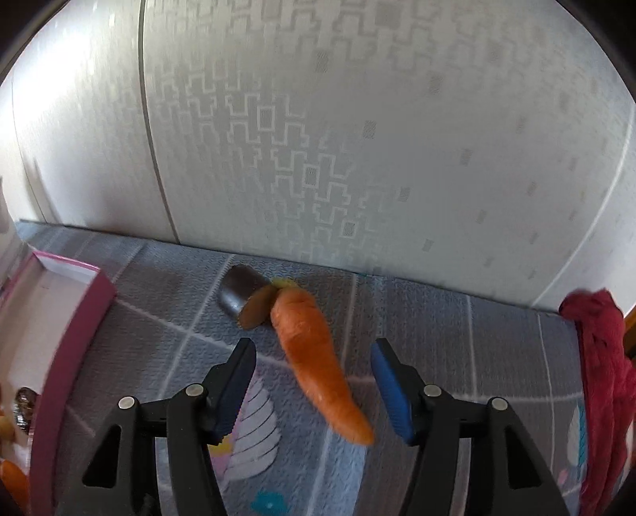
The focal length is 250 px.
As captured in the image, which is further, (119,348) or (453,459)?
(119,348)

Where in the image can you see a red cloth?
(600, 381)

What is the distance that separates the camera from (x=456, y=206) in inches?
5.58

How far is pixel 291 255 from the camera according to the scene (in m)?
0.204

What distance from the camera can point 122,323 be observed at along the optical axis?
144 mm

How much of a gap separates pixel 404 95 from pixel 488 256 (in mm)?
142

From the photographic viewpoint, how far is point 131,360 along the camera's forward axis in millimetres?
127

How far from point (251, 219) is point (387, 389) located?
0.153 metres

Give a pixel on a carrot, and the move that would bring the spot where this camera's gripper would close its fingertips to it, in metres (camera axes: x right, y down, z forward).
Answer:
(318, 361), offset (0.002, 0.008, -0.008)

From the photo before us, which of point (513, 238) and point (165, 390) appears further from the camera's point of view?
point (513, 238)

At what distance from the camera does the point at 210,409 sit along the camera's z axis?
68 mm

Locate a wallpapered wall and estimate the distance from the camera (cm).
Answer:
(357, 118), 11.6 cm

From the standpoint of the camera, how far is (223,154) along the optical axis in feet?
0.478

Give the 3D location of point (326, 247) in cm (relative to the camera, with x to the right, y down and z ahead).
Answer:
(1.1, -2.3, 19.1)

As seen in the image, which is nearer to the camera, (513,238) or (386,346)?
(386,346)

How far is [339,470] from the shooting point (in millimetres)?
99

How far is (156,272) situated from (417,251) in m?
0.219

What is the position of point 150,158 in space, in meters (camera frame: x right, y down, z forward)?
(-0.133, -0.097, 0.150)

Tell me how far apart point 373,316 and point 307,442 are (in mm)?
96

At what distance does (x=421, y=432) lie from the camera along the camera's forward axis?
0.199 feet
